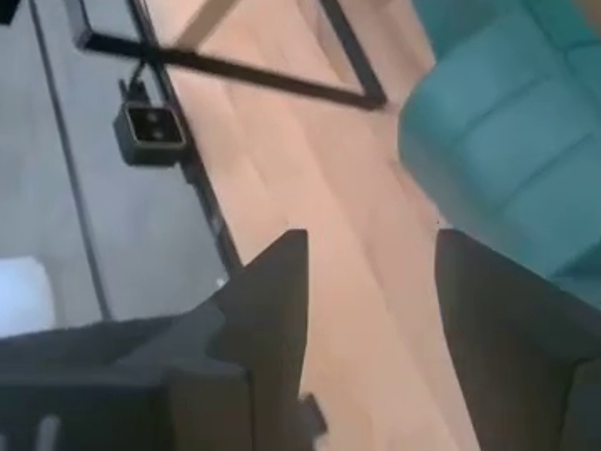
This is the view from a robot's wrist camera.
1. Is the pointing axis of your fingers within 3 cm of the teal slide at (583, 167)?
no
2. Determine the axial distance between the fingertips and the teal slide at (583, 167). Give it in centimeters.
~4.7 cm
